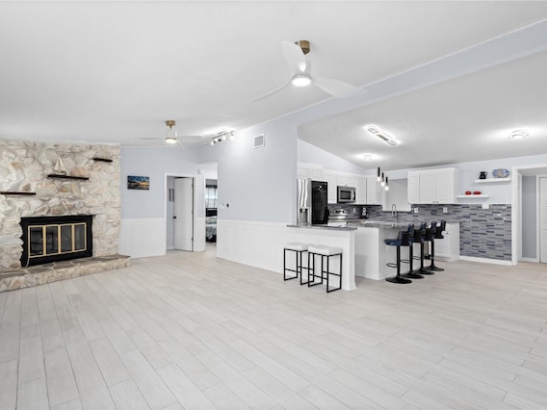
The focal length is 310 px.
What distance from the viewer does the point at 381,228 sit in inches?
203

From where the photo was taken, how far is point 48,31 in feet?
8.21

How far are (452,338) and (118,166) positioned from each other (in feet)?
22.7

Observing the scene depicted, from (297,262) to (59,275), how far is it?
4.05 meters

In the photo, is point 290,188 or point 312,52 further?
point 290,188

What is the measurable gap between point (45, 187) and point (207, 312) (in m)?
4.58

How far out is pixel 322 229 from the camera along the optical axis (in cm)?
499

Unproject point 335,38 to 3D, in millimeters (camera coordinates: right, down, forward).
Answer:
(589, -1570, 2893)

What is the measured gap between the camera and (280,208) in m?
5.77

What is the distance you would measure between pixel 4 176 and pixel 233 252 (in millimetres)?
4379

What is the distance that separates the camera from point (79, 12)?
2.29 meters

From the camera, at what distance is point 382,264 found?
525cm

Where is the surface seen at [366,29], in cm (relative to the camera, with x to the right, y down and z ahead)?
(83, -158, 274)

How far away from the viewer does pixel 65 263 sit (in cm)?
582

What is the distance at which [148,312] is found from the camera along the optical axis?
12.2 ft

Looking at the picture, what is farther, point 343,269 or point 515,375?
point 343,269

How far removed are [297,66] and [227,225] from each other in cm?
486

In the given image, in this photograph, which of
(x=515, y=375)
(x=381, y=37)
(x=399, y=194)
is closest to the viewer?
(x=515, y=375)

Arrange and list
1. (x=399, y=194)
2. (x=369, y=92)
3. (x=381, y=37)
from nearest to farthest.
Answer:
1. (x=381, y=37)
2. (x=369, y=92)
3. (x=399, y=194)

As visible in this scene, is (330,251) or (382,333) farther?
(330,251)

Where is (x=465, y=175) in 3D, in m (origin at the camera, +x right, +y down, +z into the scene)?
(4.51, -0.69, 7.09)

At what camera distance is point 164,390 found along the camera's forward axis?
214 centimetres

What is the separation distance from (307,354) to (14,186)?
6.07 m
